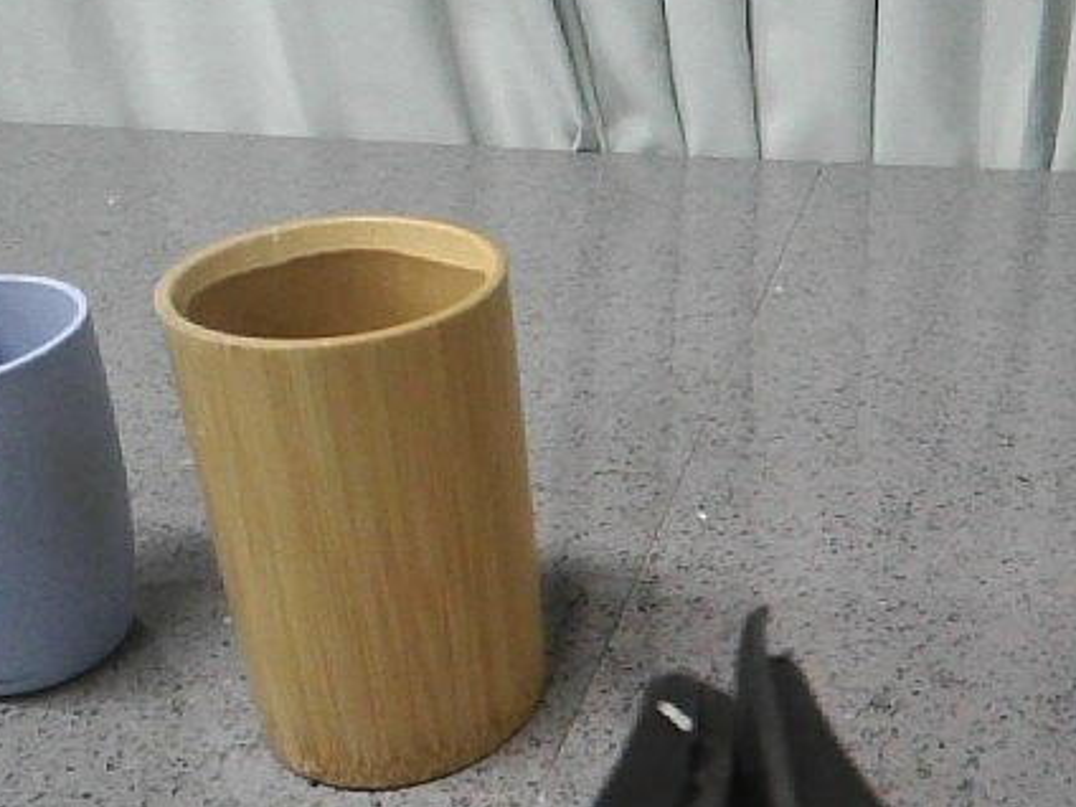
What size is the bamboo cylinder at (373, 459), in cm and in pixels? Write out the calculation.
Real size ≈ 15.1 cm
Edge pixels: (315, 221), (451, 771)
Apparent size = √((451 - 315)² + (771 - 221)²) = 567 px
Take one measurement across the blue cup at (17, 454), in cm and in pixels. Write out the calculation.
Real size ≈ 11.9 cm
Edge pixels: (17, 277), (17, 691)
Apparent size = 691 - 277 = 414 px
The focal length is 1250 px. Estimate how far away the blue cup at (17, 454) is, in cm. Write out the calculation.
Depth = focal length · real size / apparent size = 1250 · 11.9 / 414 = 35.9 cm
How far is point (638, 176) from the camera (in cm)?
76.3
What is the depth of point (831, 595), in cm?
39.8
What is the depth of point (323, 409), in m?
0.276
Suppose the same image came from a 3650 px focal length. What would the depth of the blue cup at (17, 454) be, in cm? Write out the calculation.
Depth = focal length · real size / apparent size = 3650 · 11.9 / 414 = 104.9 cm
